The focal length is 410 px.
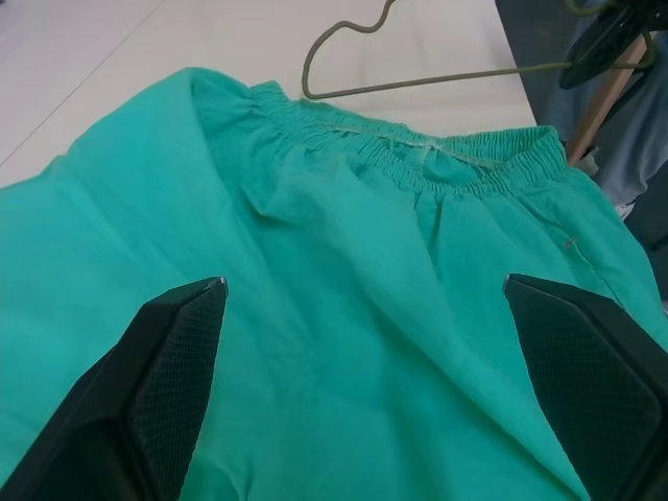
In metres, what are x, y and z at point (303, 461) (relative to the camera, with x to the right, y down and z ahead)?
(-0.011, 0.074, 0.145)

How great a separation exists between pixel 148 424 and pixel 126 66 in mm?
387

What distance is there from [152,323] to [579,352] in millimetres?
79

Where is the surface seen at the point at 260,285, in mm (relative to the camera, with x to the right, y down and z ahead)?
(-34, 15, 193)

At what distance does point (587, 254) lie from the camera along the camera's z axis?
0.209 m

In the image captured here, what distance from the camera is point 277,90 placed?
0.958ft

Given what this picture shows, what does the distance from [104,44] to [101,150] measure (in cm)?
21.6

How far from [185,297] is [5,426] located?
0.411ft

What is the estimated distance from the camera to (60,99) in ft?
1.062

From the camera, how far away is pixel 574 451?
0.077 m

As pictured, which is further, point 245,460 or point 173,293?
point 245,460

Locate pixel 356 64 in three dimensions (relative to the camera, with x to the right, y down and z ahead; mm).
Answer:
(20, -170, 367)

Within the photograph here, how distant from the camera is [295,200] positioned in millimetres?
208

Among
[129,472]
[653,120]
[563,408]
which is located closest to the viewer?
[129,472]

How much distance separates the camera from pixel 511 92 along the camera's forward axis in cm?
34.0

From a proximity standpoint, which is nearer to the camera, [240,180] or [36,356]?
[36,356]

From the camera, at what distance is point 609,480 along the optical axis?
6.8 centimetres

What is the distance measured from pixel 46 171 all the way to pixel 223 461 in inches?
7.77

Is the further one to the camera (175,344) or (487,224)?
(487,224)

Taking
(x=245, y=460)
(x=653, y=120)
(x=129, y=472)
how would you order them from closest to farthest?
1. (x=129, y=472)
2. (x=245, y=460)
3. (x=653, y=120)

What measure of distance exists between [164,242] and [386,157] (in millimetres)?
137

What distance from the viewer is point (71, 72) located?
351mm

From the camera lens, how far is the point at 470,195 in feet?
0.770
